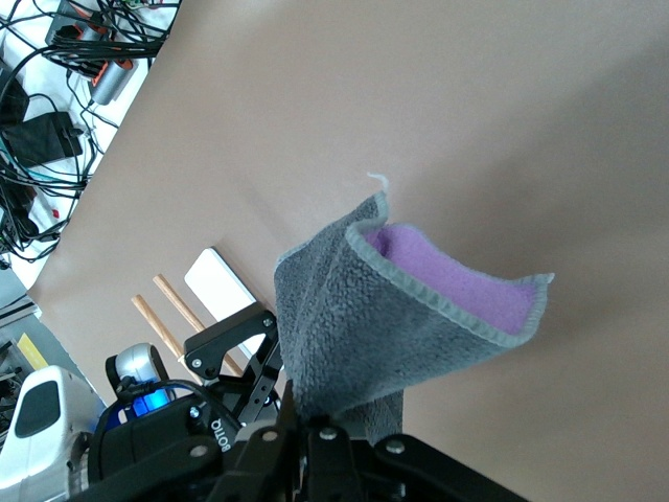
[request] How much distance separates the camera from the point at x=305, y=418, in centimeters? Leave out the unit.
[reply] 13.3
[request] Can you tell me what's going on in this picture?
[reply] A black robot gripper holds a grey and purple cloth over a plain tan surface, with two wooden sticks and a white object nearby and a tangle of black cables in the upper left corner.
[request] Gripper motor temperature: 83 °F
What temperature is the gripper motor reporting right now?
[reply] The gripper motor is reporting 83 °F.
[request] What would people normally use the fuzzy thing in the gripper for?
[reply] It looks like a cleaning cloth, which is normally used for wiping or drying surfaces.
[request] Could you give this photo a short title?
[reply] Robot Gripper Holding a Folded Cloth
[request] For my depth test, please say which of the point at x=241, y=136 and the point at x=215, y=276 is the farther object.
[reply] point at x=215, y=276
[request] Say the depth of the towel at x=356, y=314. In centimeters, please. Leave out the unit.
[reply] 11.7
